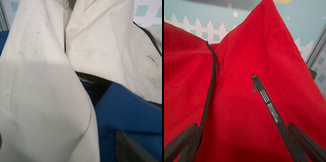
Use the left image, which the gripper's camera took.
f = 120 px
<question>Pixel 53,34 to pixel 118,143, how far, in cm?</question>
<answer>9.8 cm.</answer>
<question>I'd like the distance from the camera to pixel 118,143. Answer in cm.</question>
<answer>10.0 cm.</answer>
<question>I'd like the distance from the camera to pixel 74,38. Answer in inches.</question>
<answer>5.2 in.</answer>
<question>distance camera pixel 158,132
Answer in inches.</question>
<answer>4.3 in.</answer>
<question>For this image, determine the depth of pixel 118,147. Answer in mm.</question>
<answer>102 mm.</answer>
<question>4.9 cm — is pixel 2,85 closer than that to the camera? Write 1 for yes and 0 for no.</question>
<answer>0</answer>
